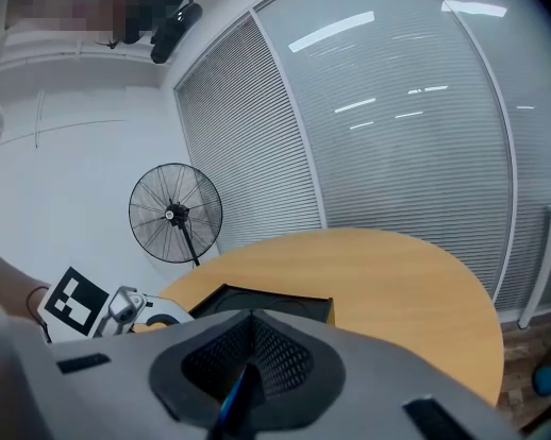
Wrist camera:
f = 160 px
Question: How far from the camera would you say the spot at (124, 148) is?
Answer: 107.8 centimeters

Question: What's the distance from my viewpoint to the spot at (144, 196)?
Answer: 100.4 centimeters

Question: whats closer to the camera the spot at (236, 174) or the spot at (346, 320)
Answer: the spot at (346, 320)

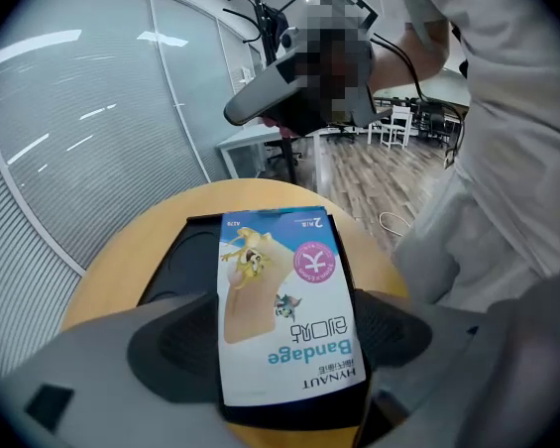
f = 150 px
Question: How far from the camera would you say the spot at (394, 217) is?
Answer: 129.6 centimeters

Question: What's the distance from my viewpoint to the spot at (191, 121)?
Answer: 100.6 centimeters

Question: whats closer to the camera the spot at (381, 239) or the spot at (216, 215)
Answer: the spot at (216, 215)

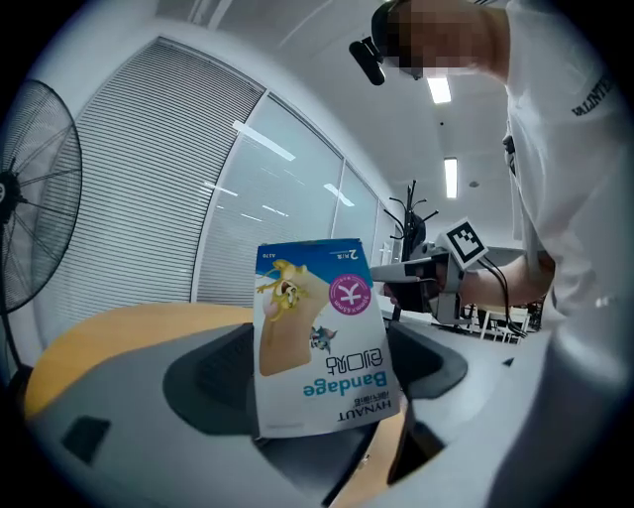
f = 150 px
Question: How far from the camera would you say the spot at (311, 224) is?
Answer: 137.7 centimeters

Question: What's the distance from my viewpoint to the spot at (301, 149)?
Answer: 119.3 centimeters

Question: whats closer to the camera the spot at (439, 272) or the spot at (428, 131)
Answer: the spot at (439, 272)

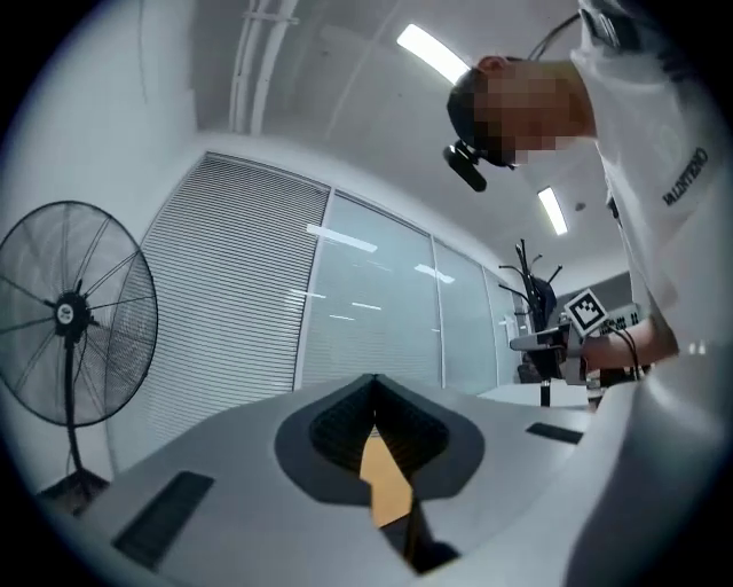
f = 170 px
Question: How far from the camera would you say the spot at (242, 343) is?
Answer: 72.4 centimeters

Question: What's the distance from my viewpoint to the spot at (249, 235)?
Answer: 87.8 centimeters

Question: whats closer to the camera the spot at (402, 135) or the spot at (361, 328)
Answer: the spot at (361, 328)

